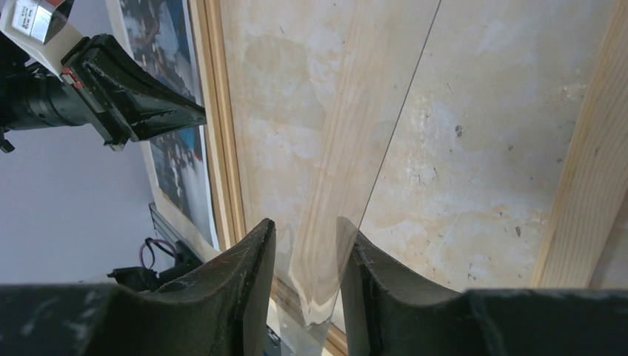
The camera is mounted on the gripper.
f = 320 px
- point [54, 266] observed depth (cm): 72.9
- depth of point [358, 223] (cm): 23.9
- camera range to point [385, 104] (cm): 19.3
